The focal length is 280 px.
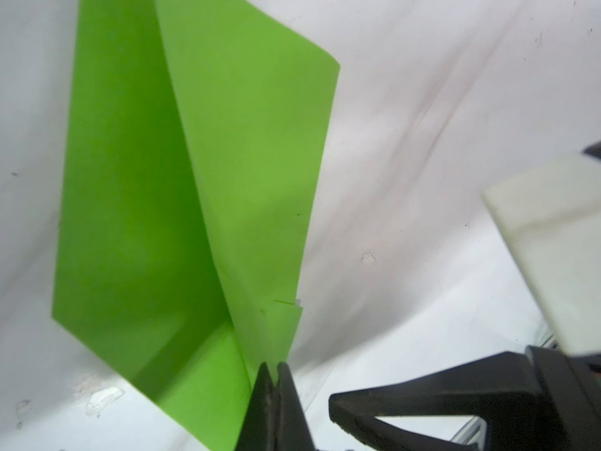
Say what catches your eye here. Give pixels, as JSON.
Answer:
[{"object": "bright green paper", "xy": [182, 187]}]

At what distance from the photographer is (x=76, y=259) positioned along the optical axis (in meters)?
0.089

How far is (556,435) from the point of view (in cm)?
9.6

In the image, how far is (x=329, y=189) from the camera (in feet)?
0.456

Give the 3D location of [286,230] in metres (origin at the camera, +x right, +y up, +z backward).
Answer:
(-0.007, -0.002, -0.130)

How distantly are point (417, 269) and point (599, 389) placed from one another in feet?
0.296

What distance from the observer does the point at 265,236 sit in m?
0.125

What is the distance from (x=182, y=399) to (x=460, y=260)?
0.193 meters

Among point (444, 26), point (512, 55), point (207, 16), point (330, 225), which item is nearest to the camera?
point (207, 16)

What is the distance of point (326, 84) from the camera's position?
0.128 metres

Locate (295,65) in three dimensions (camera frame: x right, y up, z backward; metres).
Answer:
(-0.003, 0.064, -0.118)

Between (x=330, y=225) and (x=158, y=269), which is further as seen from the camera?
(x=330, y=225)

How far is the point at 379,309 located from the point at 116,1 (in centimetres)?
17.9

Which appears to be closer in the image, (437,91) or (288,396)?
(288,396)

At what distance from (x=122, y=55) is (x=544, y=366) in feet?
0.586

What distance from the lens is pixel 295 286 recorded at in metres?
0.138

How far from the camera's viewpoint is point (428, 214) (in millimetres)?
181

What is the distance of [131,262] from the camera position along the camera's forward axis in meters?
0.098
